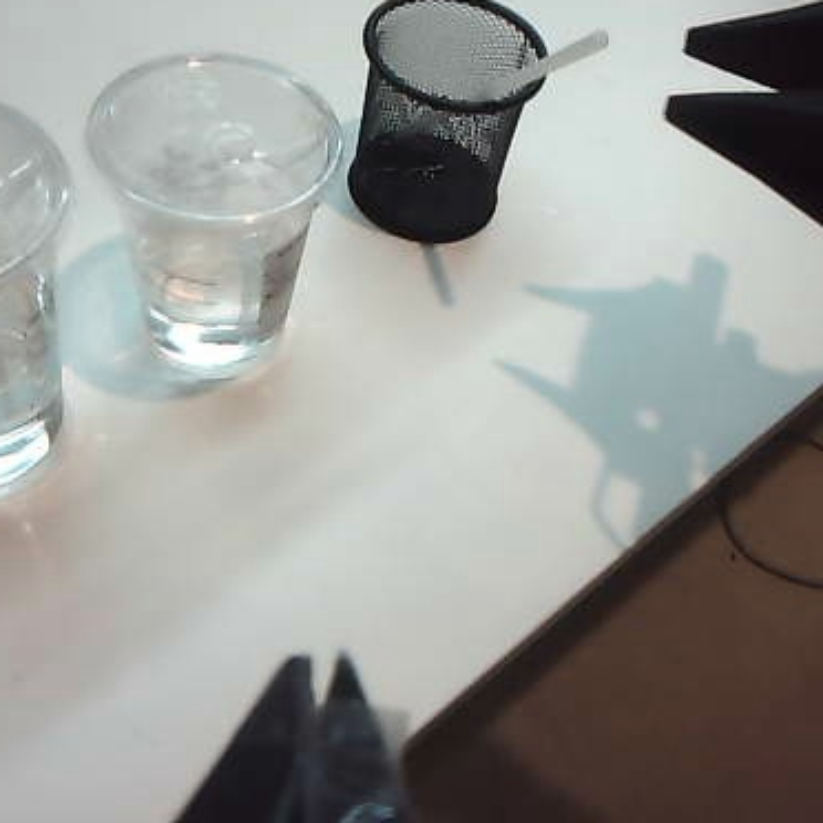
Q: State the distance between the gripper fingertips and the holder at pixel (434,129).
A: about 39.8 centimetres
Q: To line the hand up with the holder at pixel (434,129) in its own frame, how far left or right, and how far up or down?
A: right 1.4 centimetres; down 8.2 centimetres
